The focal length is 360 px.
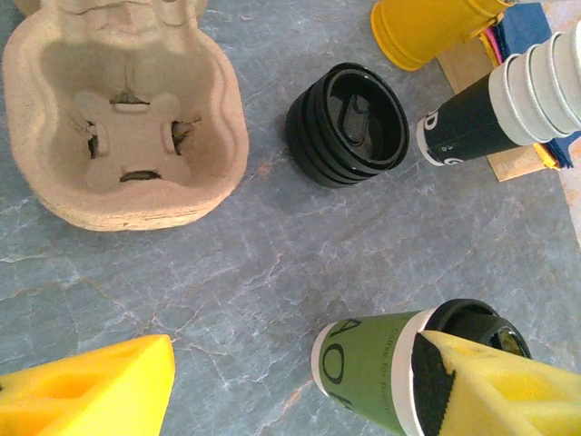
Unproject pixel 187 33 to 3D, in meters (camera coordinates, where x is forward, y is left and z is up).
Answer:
(0.194, 0.054, 0.102)

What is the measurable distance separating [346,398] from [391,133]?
0.208 metres

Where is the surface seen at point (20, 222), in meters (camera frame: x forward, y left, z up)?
(0.203, 0.153, -0.002)

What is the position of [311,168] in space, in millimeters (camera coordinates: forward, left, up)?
(284, -20, 40)

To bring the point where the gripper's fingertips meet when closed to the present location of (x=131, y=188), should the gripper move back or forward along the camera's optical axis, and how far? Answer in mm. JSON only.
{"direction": "forward", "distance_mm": 71}

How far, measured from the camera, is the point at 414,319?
0.674ft

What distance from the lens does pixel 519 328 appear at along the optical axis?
43.9cm

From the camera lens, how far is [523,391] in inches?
2.74

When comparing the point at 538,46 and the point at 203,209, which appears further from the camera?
the point at 538,46

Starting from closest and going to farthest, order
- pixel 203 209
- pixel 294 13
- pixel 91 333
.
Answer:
pixel 203 209 < pixel 91 333 < pixel 294 13

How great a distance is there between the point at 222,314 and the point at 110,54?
0.174 m

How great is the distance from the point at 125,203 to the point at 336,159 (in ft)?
0.510

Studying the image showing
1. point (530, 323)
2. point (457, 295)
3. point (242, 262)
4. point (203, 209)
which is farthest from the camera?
point (530, 323)

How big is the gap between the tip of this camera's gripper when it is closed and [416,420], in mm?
128

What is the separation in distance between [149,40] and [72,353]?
178mm

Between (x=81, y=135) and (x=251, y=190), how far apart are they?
130 millimetres

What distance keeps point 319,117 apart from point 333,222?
10.3 centimetres

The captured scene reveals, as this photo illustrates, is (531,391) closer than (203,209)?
Yes

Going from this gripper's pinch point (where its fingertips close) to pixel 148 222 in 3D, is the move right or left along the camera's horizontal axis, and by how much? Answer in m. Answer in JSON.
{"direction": "left", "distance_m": 0.071}

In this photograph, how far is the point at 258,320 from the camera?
0.265 metres

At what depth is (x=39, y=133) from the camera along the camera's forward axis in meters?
0.152

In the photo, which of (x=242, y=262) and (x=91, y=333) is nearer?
(x=91, y=333)

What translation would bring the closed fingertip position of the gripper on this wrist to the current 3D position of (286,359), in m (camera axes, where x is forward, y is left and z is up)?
(0.177, 0.001, -0.072)

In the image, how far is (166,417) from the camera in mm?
221

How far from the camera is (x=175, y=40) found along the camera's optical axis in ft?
0.643

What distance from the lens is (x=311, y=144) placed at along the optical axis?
27.0 centimetres

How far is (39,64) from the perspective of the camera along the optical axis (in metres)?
0.160
